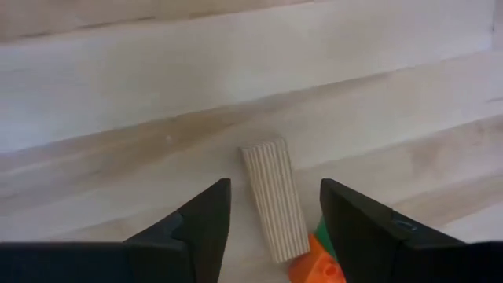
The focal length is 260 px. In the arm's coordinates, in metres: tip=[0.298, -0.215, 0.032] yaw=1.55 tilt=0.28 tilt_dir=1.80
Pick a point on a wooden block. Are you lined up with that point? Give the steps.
Wooden block: pixel (273, 198)
Going straight down, the gripper lands at: (258, 165)
Error right in the picture: about 0.008 m
Error up in the picture: about -0.020 m
Picture right, in the arm's axes = (cos(yaw), sin(yaw)) = (cos(1.55), sin(1.55)) = (0.021, 1.000)
Picture up, in the arm's axes = (-sin(yaw), cos(yaw)) = (-1.000, 0.021)
Move = error right * picture right + error up * picture up = 0.008 * (0.021, 1.000) + (-0.020) * (-1.000, 0.021) = (0.020, 0.008) m
New position = tip + move = (0.298, -0.215) + (0.020, 0.008) = (0.318, -0.207) m
Distance to move = sqrt(0.020^2 + 0.008^2) = 0.022 m
Lined up (within 0.02 m)? 0.022 >= 0.02, so no
